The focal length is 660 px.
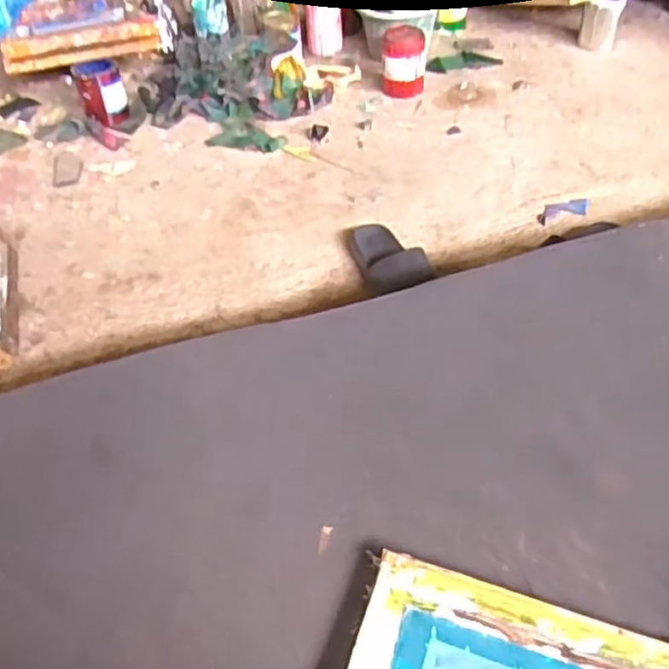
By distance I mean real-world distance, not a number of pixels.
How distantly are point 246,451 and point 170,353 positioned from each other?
0.182m

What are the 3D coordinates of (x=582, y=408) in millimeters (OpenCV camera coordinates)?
(308, 92, 818)

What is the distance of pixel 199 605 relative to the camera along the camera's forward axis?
66.5 cm

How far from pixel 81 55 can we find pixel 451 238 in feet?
3.170

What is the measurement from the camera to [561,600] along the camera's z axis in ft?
2.044

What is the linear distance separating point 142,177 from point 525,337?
3.051 ft

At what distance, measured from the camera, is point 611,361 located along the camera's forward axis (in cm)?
85.3

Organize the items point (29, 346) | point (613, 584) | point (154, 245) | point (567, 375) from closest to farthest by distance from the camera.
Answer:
point (613, 584), point (567, 375), point (29, 346), point (154, 245)

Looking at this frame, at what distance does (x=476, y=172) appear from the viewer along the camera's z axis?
1.388 metres

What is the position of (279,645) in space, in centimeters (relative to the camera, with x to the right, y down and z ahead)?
(-5.2, 29.3, 61.9)

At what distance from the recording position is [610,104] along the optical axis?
5.042ft

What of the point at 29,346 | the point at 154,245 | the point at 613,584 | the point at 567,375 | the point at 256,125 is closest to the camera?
the point at 613,584

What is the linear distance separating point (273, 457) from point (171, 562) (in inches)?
6.41

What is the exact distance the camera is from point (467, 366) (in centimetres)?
84.8

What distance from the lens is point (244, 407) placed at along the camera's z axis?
0.838 meters

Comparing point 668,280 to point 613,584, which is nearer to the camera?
point 613,584

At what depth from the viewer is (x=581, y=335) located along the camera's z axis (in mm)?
880

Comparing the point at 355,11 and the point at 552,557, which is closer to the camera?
the point at 552,557

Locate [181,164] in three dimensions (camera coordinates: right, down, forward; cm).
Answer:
(-34.0, -37.8, 146.1)

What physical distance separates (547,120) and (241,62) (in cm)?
73.5

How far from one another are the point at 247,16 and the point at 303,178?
637mm

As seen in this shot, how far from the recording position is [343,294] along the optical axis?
117.1 cm
